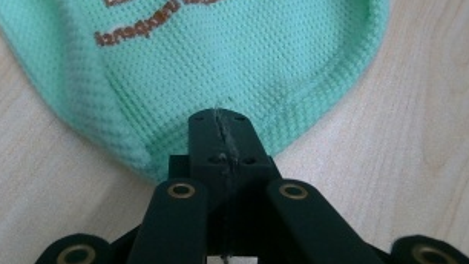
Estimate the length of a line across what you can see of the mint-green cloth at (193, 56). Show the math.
Physical span ≈ 13.3 cm
Edges: (17, 56), (371, 56)
Span in the image = 371 - 17 = 354 px
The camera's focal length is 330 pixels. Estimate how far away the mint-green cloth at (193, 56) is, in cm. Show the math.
Depth = focal length * physical span / span in the image = 330 * 13.3 / 354 = 12.4 cm
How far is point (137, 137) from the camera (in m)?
0.10
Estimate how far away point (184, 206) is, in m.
0.06
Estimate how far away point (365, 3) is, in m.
0.14
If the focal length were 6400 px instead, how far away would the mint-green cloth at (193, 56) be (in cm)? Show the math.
Depth = focal length * physical span / span in the image = 6400 * 13.3 / 354 = 240.5 cm
